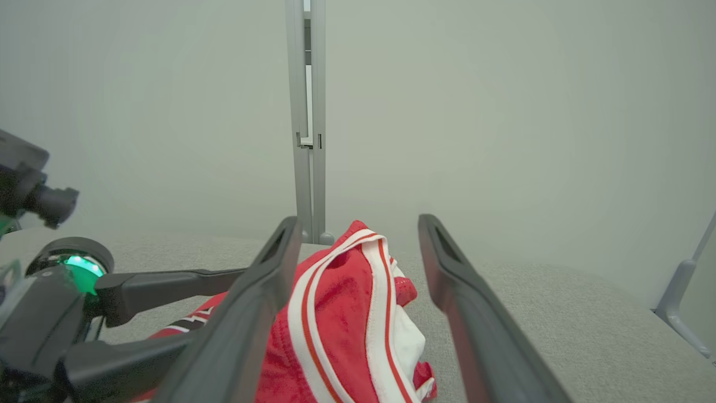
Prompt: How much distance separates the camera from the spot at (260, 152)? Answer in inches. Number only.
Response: 28.6

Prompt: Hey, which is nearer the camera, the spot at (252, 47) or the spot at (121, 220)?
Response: spot at (252, 47)

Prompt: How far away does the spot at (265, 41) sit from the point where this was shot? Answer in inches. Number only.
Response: 25.0

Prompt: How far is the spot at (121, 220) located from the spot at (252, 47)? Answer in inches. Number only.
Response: 25.7

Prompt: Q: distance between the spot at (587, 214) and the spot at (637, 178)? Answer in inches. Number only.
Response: 5.1

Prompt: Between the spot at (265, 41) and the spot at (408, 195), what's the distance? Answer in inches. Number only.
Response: 19.0

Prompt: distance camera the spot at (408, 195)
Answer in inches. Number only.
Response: 28.8

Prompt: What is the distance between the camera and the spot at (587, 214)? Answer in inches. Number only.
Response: 27.9

